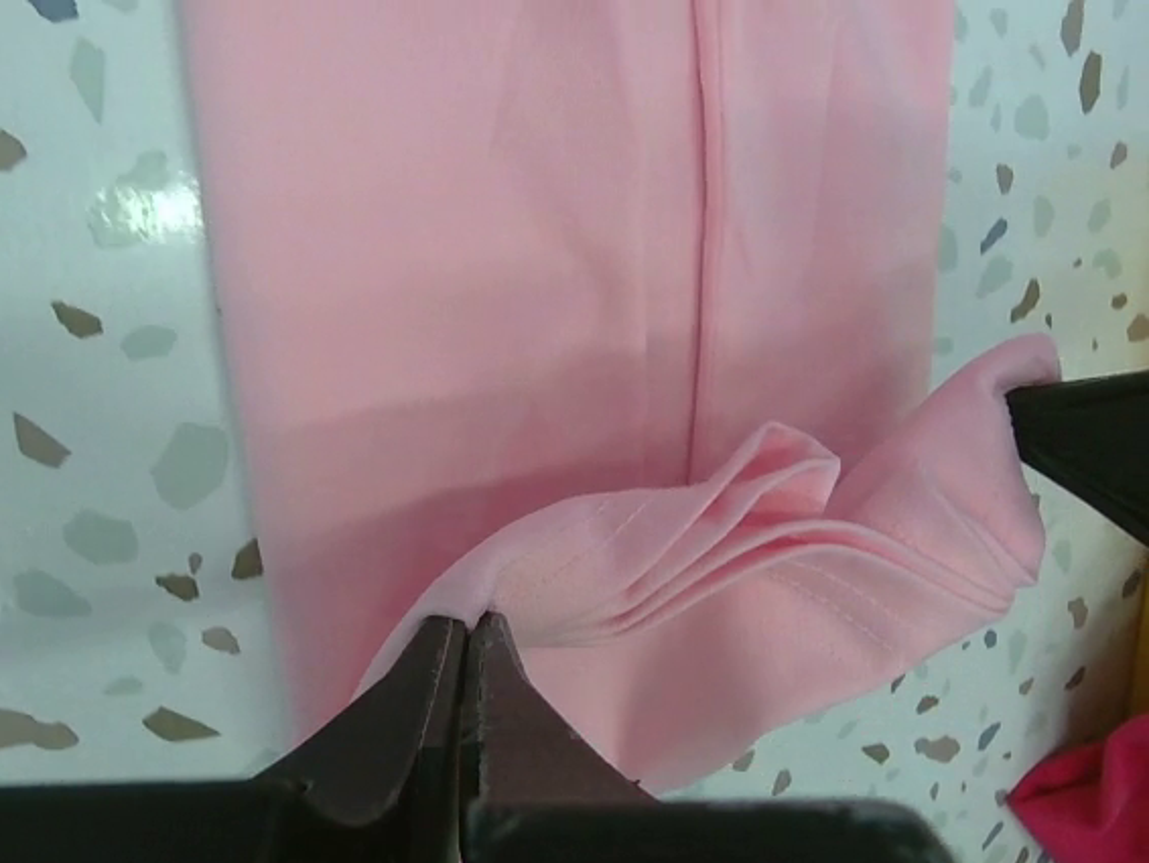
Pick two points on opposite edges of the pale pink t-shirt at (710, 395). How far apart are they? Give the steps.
Physical size ≈ 18.6 cm
Edge pixels: (232, 395), (1003, 395)
Size in pixels = 1003 − 232 = 771 px
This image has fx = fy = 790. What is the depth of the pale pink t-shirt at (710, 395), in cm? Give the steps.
Depth = focal length × physical size / size in pixels = 790 × 18.6 / 771 = 19.1 cm
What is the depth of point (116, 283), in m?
0.17
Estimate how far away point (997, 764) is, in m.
0.36
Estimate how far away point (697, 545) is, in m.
0.17
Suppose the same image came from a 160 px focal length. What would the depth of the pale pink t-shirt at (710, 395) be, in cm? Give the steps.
Depth = focal length × physical size / size in pixels = 160 × 18.6 / 771 = 3.9 cm
